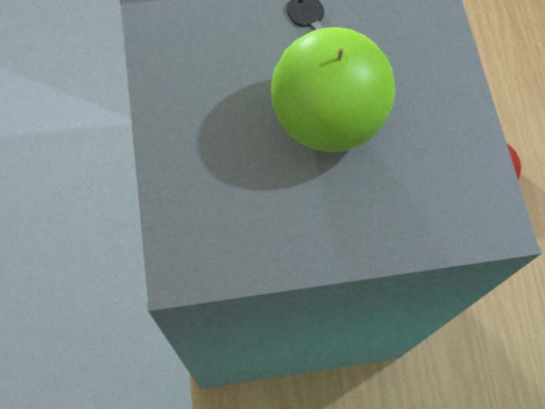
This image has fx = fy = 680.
- depth margin point (183,378) over point (301,60): 1.24 m
- farther object (point (361,357) | the key at (306,11)): point (361,357)
- point (361,357) to the key at (306,11) straight line: 0.45 m
- depth at point (58,34): 1.99 m
- estimated depth of point (40,387): 1.63 m
- point (35,129) depth from viewpoint: 1.88 m
- point (35,129) ↔ point (301,60) distance: 1.62 m
- camera range to point (332,368): 0.87 m
